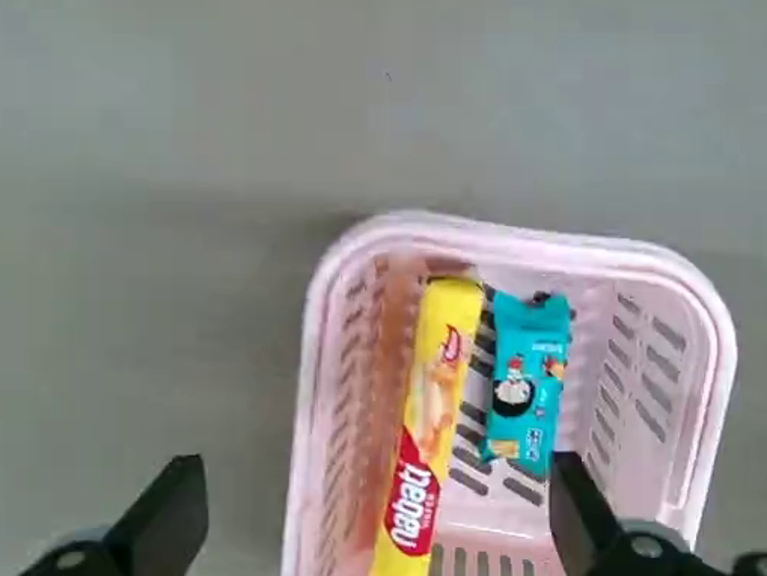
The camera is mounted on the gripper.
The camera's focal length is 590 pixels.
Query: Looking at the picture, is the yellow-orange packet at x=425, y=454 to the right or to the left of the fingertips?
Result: right
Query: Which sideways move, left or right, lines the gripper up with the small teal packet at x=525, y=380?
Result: right
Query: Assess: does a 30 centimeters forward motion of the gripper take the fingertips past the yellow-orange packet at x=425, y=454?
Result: yes
